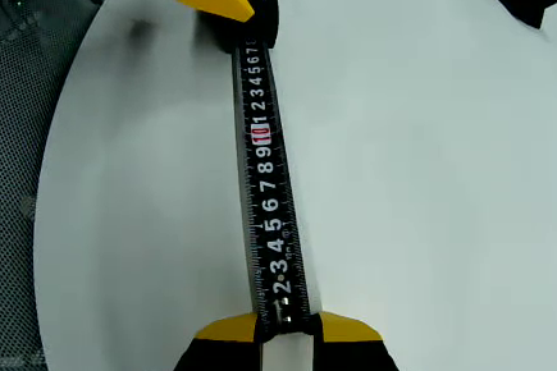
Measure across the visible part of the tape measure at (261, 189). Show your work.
Real size ≈ 2.2 cm
Edges: (243, 192), (290, 185)
Size in pixels = √((290 - 243)² + (192 - 185)²) = 48 px
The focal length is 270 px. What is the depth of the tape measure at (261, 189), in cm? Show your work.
Distance from the camera = focal length × real size / size in pixels = 270 × 2.2 / 48 = 12.4 cm
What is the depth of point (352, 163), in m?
0.154
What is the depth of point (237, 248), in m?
0.139
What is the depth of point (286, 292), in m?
0.110
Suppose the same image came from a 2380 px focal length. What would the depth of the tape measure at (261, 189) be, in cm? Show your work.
Distance from the camera = focal length × real size / size in pixels = 2380 × 2.2 / 48 = 109.1 cm
